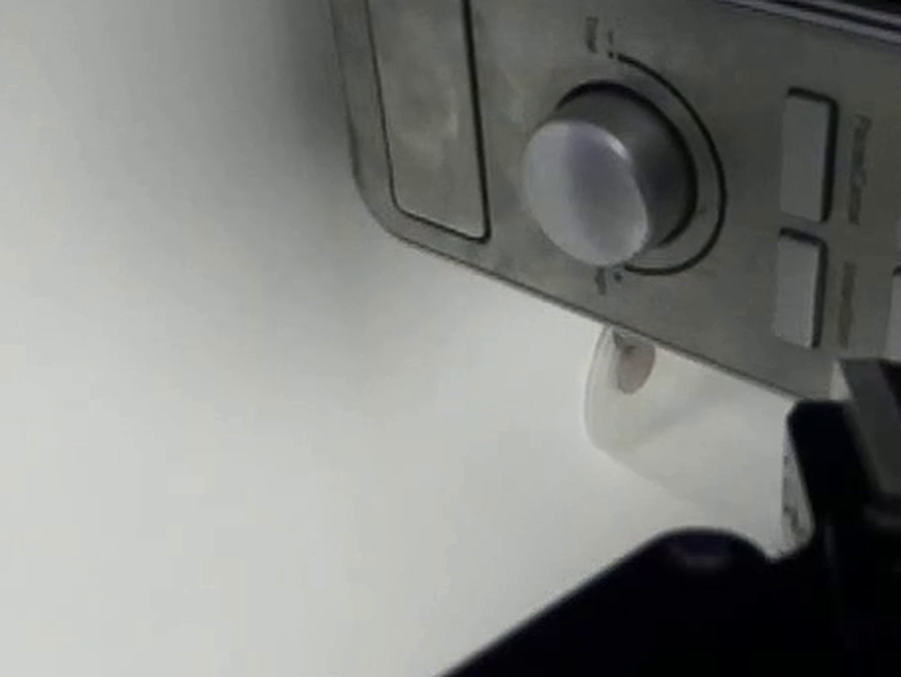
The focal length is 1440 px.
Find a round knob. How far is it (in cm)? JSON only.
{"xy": [606, 158], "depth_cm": 23.7}
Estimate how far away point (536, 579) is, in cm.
44.1
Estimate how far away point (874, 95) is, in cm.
21.1
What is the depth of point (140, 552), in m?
0.296
